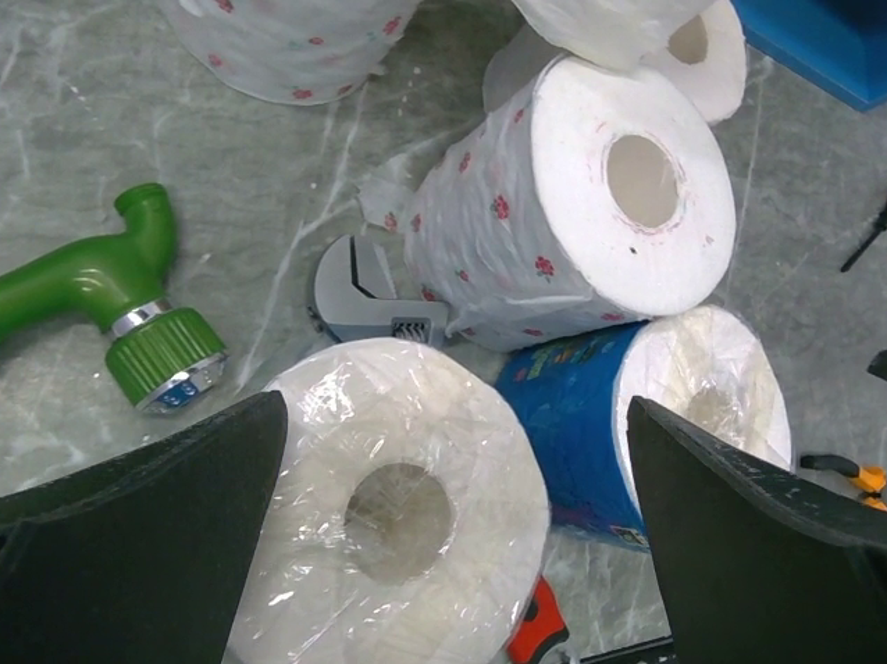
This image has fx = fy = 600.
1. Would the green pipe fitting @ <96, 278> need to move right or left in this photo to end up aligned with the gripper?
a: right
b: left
a
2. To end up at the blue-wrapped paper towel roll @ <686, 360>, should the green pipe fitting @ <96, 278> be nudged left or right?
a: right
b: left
a
